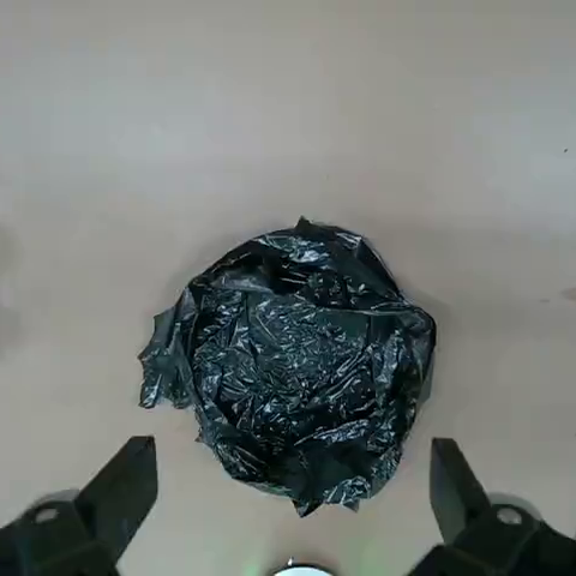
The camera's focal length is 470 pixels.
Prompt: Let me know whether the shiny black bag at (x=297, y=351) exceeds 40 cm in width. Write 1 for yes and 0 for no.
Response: 0

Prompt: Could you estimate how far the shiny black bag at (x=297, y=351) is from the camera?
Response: About 624 mm.

